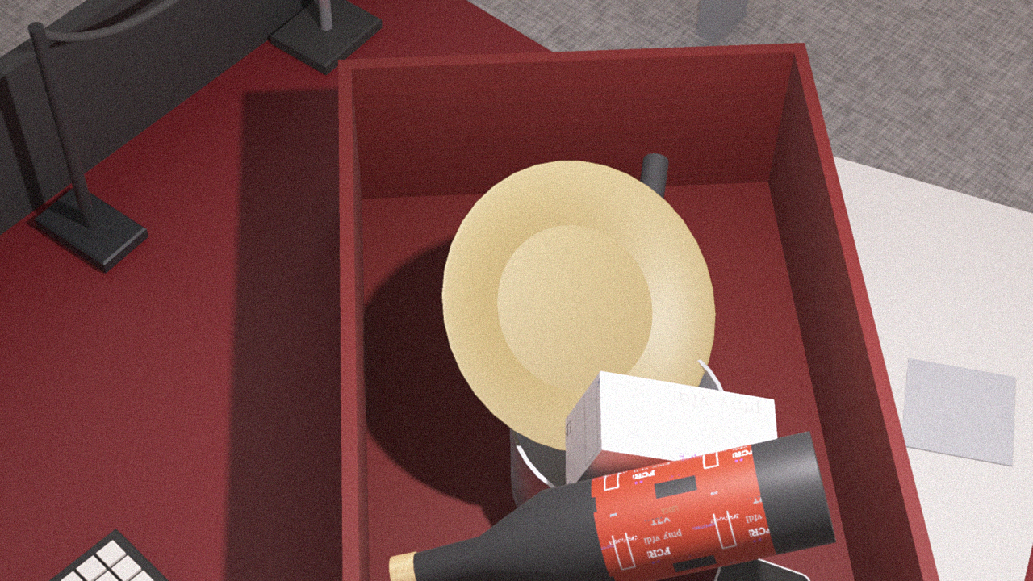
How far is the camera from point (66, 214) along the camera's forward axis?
1.53m

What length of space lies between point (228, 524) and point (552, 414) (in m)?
0.28

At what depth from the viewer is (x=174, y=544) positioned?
52.77 inches

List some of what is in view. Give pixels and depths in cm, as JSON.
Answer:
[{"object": "tile", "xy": [959, 411], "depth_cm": 142.8}]

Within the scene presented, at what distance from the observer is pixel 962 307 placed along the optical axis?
1.50m

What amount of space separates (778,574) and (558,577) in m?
0.26

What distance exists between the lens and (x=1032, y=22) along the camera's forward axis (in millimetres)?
2849

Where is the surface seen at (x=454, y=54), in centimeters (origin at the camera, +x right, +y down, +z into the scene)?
(-6.1, -23.5, 168.6)

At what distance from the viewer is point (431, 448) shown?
1.40 metres

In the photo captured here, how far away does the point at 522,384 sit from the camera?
4.231 ft

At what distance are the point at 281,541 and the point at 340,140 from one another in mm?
325

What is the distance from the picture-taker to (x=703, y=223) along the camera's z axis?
5.087 feet

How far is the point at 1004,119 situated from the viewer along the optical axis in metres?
2.71

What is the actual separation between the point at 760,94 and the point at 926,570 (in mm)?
504

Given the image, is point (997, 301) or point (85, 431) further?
point (997, 301)

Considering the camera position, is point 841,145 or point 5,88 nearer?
point 5,88

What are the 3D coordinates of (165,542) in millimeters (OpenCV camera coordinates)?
(-277, 199, 1341)
